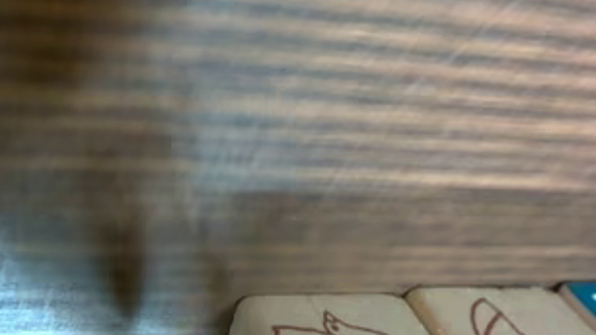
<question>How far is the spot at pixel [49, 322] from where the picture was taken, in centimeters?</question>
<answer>9.0 centimeters.</answer>
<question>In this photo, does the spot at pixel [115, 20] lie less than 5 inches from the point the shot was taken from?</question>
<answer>Yes.</answer>
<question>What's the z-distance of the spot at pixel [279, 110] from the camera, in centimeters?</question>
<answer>8.5 centimeters.</answer>
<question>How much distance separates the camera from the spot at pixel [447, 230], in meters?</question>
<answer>0.108 meters.</answer>
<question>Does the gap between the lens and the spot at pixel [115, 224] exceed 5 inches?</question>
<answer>No.</answer>
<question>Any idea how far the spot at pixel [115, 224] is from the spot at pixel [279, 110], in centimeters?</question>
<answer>2.7 centimeters.</answer>
